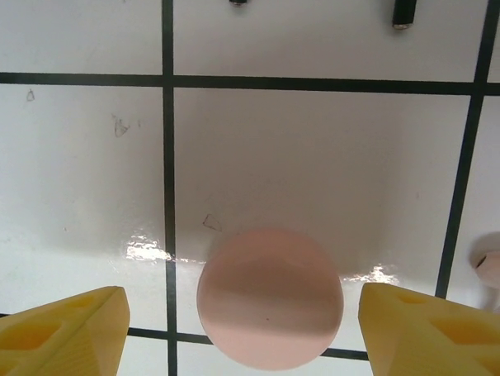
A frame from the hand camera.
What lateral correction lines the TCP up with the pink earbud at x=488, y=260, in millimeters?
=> 84 mm to the right.
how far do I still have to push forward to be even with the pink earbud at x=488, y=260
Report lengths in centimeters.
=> About 2 cm.
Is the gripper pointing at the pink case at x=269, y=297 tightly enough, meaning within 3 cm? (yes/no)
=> Yes.
